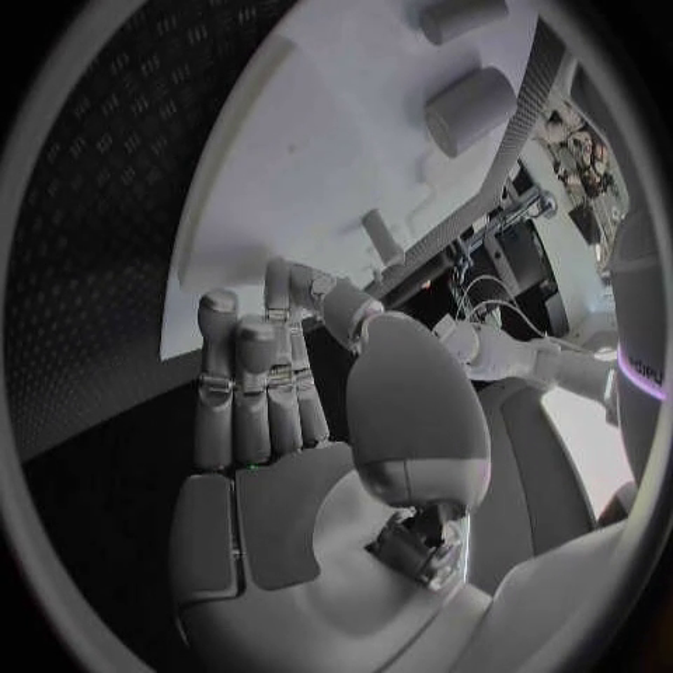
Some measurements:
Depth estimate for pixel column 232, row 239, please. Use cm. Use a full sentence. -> The distance between the lens and pixel column 232, row 239 is 8.0 cm.
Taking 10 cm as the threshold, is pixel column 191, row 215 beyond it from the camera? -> Nope
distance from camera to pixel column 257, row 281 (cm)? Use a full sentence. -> The estimated depth of pixel column 257, row 281 from the camera is 12.9 cm.
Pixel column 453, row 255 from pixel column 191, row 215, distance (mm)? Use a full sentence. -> The direct distance between pixel column 453, row 255 and pixel column 191, row 215 works out to 1502 mm.
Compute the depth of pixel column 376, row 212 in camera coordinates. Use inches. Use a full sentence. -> Relative to the camera, pixel column 376, row 212 sits at a depth of 5.2 in.
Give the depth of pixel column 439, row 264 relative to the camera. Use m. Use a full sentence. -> Relative to the camera, pixel column 439, row 264 sits at a depth of 1.220 m.
